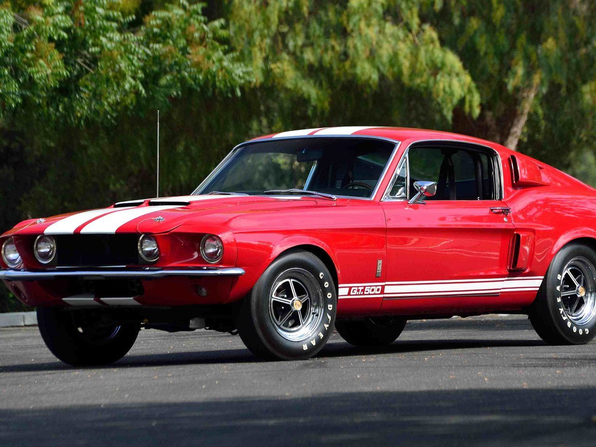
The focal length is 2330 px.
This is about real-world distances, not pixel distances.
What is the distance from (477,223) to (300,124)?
2042cm

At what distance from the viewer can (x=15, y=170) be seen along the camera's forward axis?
55.1 m

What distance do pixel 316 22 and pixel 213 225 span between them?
19.8 meters

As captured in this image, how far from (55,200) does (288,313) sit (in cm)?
3442

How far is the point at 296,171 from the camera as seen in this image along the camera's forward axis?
17.4 metres

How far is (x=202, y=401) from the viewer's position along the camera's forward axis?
38.0ft

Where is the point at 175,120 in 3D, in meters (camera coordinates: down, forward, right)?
(-1.66, 37.40, -1.96)

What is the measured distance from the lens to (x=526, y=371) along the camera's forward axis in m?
13.9

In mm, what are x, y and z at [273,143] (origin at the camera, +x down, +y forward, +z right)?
(-611, 17909, -189)

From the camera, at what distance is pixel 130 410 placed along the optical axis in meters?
11.2

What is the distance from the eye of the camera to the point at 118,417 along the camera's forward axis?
10741mm

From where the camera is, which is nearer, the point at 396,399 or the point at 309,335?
the point at 396,399

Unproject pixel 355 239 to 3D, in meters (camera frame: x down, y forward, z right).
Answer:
(0.11, 15.78, 0.39)

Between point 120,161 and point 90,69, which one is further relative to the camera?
point 120,161

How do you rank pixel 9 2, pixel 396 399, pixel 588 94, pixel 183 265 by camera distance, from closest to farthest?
pixel 396 399 → pixel 183 265 → pixel 9 2 → pixel 588 94

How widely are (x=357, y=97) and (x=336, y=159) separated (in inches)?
762

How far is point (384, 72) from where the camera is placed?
3315cm

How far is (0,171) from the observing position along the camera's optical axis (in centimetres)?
5503

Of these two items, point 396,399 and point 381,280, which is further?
point 381,280

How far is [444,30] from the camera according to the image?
113 ft

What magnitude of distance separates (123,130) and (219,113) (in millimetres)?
1637

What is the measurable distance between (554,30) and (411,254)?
17731 millimetres

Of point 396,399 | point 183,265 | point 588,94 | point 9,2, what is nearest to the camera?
point 396,399
